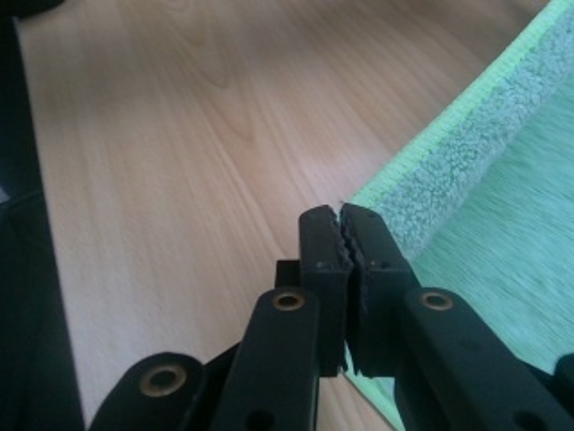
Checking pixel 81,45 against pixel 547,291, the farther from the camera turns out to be pixel 81,45.
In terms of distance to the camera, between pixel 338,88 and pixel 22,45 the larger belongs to pixel 22,45.
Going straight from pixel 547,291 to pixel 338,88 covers 13.3cm.
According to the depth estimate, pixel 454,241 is 15.7cm from the camera.
